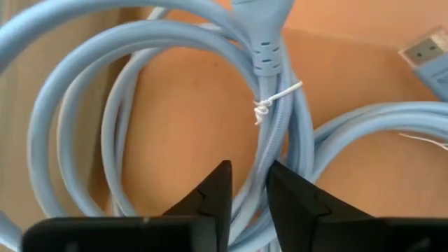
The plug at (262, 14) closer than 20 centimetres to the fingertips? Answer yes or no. yes
